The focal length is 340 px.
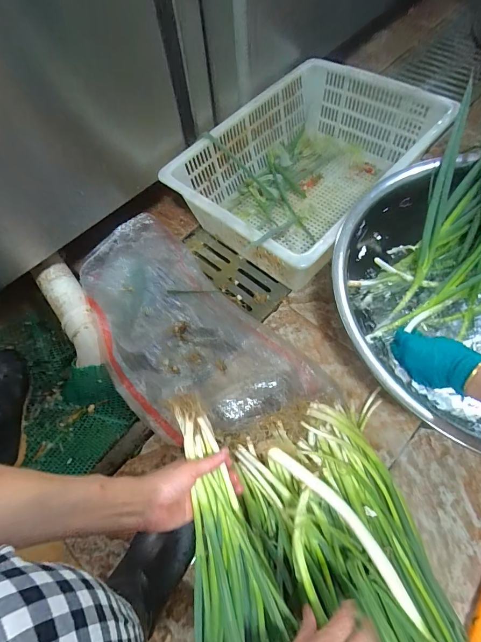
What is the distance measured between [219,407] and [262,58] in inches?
39.28

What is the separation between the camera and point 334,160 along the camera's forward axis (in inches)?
37.75

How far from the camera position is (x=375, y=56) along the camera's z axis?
126.0cm

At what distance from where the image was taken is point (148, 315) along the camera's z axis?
0.760 m

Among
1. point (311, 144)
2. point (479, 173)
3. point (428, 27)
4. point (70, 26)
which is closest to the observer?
point (70, 26)

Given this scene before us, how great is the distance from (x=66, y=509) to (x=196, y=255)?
66.3 centimetres

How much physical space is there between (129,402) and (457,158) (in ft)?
2.677

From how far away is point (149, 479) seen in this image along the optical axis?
381 mm

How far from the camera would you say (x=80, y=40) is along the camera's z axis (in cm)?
55.8

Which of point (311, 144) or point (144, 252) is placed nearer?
point (144, 252)

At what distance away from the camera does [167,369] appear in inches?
28.23

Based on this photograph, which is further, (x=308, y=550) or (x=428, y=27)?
(x=428, y=27)

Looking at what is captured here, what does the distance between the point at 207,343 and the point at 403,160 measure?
0.557 meters

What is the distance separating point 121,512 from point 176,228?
2.304 feet

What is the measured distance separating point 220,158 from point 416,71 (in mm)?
823

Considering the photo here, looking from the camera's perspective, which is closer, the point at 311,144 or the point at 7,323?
the point at 7,323

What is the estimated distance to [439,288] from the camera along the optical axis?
598 mm

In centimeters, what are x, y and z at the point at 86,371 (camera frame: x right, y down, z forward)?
(-32.5, 10.6, 71.7)

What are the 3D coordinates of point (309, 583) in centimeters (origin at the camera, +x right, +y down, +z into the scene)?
(8.3, 31.9, 41.3)

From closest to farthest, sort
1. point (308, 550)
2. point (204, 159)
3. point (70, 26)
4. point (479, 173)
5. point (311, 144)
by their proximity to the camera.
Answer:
point (308, 550), point (70, 26), point (479, 173), point (204, 159), point (311, 144)

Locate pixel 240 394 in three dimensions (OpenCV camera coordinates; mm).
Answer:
(-1, 144, 665)

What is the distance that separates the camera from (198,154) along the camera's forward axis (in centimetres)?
78.9

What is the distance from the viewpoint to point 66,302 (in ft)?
2.388
